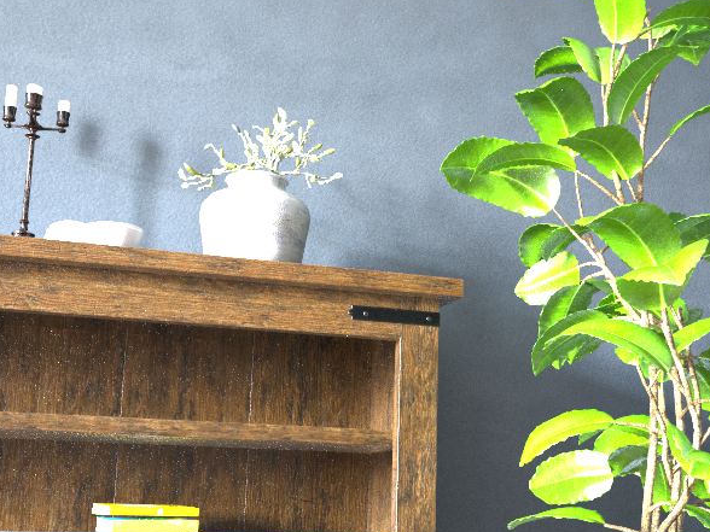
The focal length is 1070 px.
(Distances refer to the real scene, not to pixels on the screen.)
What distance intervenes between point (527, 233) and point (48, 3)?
129 cm

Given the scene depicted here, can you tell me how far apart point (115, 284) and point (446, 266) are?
98cm

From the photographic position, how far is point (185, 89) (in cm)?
270

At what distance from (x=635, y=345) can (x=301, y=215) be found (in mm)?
832

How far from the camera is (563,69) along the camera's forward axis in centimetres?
244

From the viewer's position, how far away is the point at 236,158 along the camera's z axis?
270 centimetres

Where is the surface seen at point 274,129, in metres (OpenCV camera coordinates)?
(-0.19, -0.32, 2.52)

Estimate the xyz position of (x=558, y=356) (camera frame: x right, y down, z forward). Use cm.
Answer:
(41, 18, 216)

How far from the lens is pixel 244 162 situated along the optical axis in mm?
2704

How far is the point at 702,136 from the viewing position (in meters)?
3.13

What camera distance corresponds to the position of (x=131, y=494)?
7.93 ft

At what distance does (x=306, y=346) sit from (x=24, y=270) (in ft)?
2.48

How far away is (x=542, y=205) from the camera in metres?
2.29

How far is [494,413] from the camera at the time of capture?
276cm

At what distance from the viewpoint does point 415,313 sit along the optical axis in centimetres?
230

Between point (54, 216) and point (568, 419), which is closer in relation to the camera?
point (568, 419)

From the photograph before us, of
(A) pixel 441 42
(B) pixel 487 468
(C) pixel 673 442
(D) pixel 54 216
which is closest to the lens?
(C) pixel 673 442

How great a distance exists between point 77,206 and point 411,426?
96 centimetres

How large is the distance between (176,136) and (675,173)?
143cm

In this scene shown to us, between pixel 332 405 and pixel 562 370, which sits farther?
pixel 562 370

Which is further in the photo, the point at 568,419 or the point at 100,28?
the point at 100,28

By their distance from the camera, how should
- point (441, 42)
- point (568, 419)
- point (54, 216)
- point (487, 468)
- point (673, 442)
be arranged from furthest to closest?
point (441, 42) > point (487, 468) > point (54, 216) > point (568, 419) > point (673, 442)

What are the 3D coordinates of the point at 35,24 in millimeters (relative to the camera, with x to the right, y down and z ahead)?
(-765, -579, 2621)
